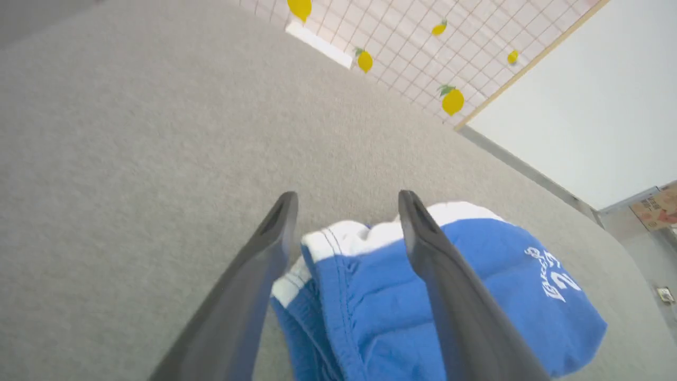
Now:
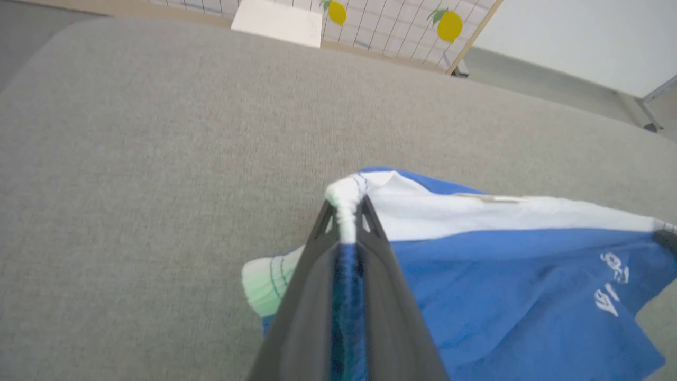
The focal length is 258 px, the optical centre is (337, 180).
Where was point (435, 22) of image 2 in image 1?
[442, 94]
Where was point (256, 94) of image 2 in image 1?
[311, 84]
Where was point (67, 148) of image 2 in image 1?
[152, 64]
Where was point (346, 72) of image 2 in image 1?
[379, 95]
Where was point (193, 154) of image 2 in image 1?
[255, 105]
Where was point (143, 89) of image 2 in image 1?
[224, 48]
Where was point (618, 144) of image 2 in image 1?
[574, 223]
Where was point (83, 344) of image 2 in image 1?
[128, 212]
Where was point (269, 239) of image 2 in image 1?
[303, 186]
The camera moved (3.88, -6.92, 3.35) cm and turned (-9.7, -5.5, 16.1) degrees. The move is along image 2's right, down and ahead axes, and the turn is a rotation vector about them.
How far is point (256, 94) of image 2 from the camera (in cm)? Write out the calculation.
Match in image 1: (311, 84)
Lens distortion: small
Corrected for the turn = (311, 84) rotated by (9.7, 5.5, -16.1) degrees = (301, 41)
Parallax in y = 41 − 94 = -53 px
Pixels from centre = 41 − 180 = -139 px
Depth = (focal length × move down − pixels from centre × move ahead) ÷ parallax = (258 × (-6.92) − (-139) × 3.35) ÷ (-53) = (-1785.36 − (-465.65)) ÷ (-53) = -1319.71 ÷ (-53) = 24.9 cm
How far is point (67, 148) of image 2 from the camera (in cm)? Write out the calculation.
Match in image 1: (152, 64)
Lens distortion: too large to triangulate
Estimated depth ≈ 19.1 cm
